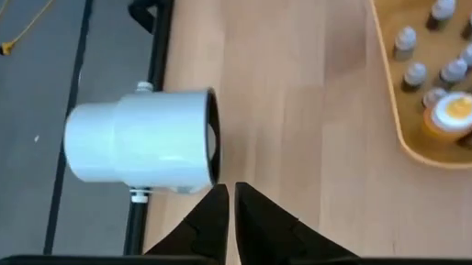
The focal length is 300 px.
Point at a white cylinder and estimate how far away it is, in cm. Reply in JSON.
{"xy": [140, 146], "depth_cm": 28.3}
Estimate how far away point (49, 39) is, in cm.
201.3
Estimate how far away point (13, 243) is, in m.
1.76
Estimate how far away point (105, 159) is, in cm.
29.6
